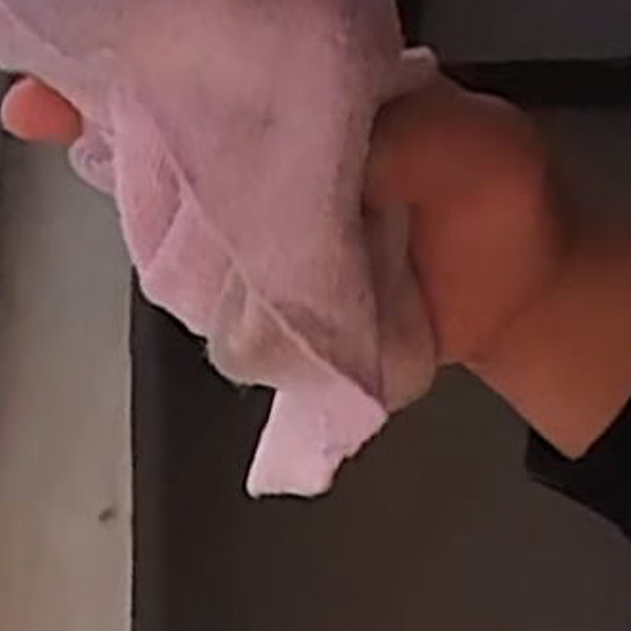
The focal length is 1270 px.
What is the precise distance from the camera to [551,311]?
0.337m

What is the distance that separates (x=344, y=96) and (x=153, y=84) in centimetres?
3.6

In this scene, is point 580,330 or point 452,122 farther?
point 580,330

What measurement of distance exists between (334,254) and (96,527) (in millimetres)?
431

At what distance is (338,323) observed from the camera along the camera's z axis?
25.9 cm

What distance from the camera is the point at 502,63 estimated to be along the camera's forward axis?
235.3cm

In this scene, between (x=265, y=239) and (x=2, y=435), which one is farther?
(x=2, y=435)

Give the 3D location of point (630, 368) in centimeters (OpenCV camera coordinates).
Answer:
(8.5, 1.4, 35.4)

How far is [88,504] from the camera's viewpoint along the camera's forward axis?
654mm

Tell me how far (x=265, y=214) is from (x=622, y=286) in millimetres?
129

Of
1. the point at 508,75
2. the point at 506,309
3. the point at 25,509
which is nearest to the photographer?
the point at 506,309

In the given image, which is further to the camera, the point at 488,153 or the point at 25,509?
the point at 25,509

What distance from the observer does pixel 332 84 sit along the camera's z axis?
23.4 centimetres

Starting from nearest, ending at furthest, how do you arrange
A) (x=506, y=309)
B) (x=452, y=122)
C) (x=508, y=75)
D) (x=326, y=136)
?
(x=326, y=136)
(x=452, y=122)
(x=506, y=309)
(x=508, y=75)

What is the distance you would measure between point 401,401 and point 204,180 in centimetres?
11.8

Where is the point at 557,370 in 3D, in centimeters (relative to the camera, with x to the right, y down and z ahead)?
(6.6, 1.5, 35.4)

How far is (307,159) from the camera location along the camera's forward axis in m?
0.240

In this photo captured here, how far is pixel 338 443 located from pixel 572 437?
107 mm

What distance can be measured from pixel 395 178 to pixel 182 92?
5.7 cm

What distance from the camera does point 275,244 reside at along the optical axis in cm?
24.6

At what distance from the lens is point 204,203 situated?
0.795 ft

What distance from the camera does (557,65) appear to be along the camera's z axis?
2321mm

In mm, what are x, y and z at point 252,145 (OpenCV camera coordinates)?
(-12, -32, 241)
